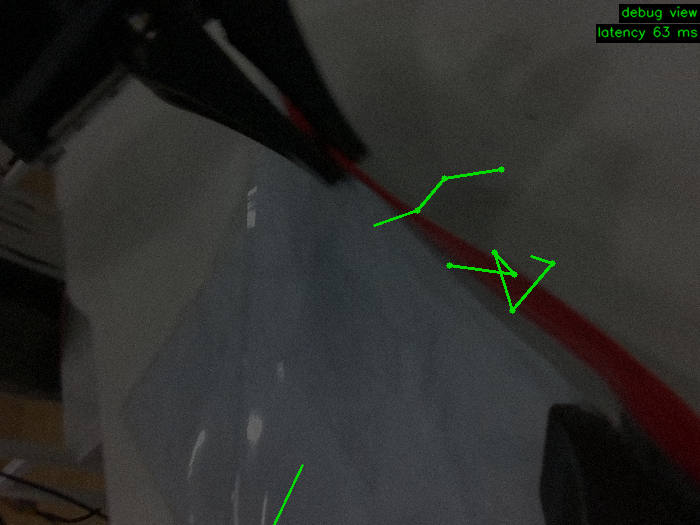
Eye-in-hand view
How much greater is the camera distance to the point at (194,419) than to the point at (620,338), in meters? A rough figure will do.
Roughly 0.12 m farther from the camera.
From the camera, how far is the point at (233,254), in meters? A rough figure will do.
Roughly 0.38 m.
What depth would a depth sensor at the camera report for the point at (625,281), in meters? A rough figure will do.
About 0.24 m.
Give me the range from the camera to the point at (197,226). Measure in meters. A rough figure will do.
Somewhere near 0.43 m.
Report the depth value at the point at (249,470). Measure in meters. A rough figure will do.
Close to 0.31 m.
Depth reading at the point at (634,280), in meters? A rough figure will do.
Around 0.24 m.
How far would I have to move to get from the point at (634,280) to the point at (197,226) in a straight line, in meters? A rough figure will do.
Best guess: 0.28 m.
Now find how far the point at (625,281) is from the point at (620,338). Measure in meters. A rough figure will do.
I get 0.02 m.
